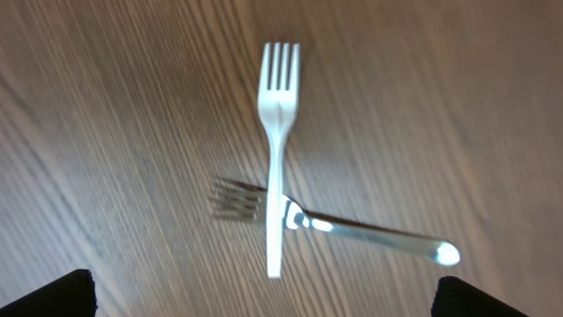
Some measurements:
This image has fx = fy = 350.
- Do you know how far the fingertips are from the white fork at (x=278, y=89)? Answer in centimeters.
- 16.8 cm
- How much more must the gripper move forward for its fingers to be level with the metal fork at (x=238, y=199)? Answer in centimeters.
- 14.6 cm
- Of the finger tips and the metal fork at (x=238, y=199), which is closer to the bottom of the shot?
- the finger tips
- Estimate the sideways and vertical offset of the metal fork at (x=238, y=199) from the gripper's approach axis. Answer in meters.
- 0.020 m left; 0.062 m down
